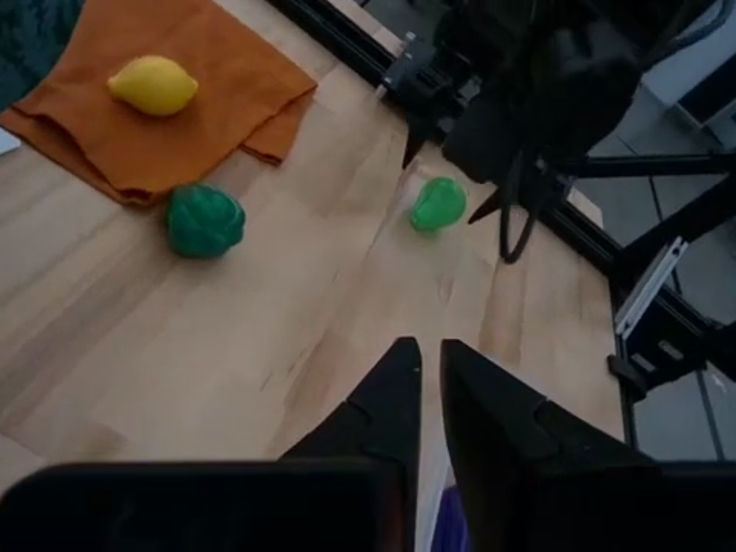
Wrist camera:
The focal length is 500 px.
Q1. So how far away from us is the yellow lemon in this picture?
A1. Approximately 363 mm.

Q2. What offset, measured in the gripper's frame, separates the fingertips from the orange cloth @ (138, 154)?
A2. Left by 188 mm, up by 21 mm and forward by 267 mm.

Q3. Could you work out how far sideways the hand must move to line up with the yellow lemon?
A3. Left by 183 mm.

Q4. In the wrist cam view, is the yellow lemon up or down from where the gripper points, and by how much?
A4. Up by 69 mm.

